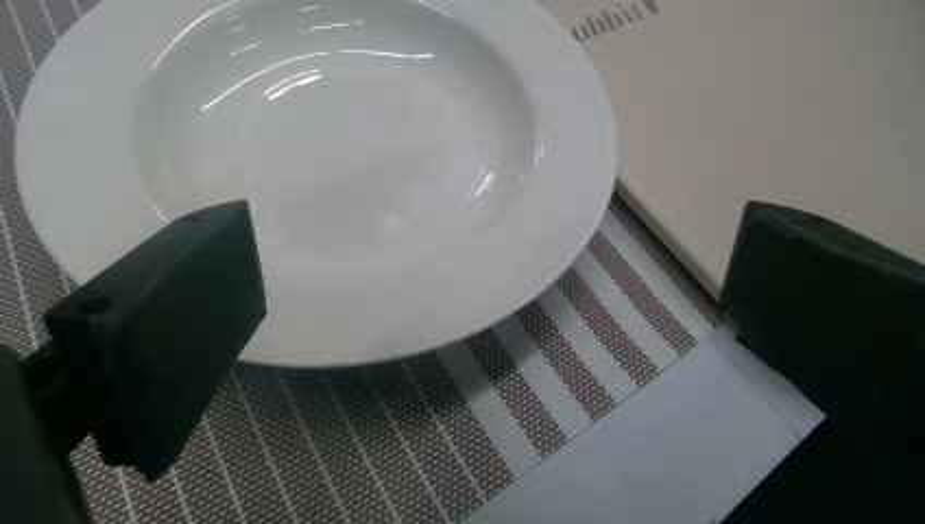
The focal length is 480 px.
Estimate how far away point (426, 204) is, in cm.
19.6
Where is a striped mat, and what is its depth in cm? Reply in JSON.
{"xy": [361, 437], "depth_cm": 15.3}
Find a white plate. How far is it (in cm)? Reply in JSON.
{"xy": [326, 164], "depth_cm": 19.8}
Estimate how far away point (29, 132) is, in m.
0.159
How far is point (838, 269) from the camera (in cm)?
6.8
